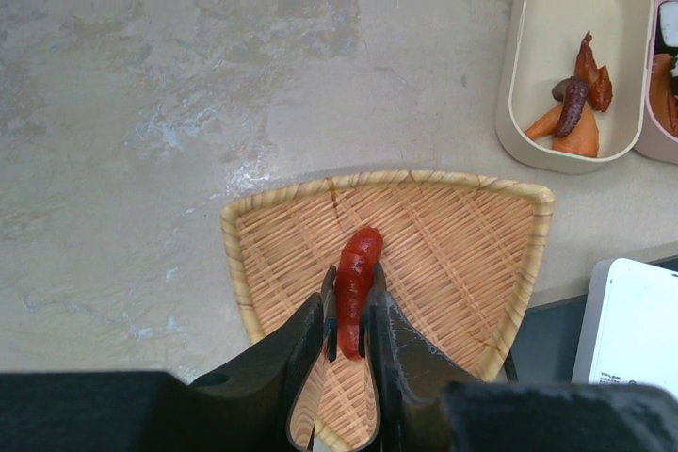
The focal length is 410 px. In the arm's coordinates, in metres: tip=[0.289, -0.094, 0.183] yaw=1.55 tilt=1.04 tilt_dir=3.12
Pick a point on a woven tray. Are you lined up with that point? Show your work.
Woven tray: at (461, 223)
Where the gripper would land if lowered straight down: (361, 304)
Offset right in the image ≈ 0.074 m
Offset up in the image ≈ 0.058 m
Image right, in the arm's axes = (cos(yaw), sin(yaw)) = (cos(1.55), sin(1.55)) = (0.021, 1.000)
Image up, in the arm's axes = (-sin(yaw), cos(yaw)) = (-1.000, 0.021)
Move = offset right × image right + offset up × image up = 0.074 × (0.021, 1.000) + 0.058 × (-1.000, 0.021) = (-0.056, 0.075) m
New position = tip + move = (0.289, -0.094) + (-0.056, 0.075) = (0.233, -0.019) m
Distance to move = √((-0.056)² + 0.075²) = 0.094 m
Lined up (within 0.02 m)? 0.094 ≥ 0.02, so no
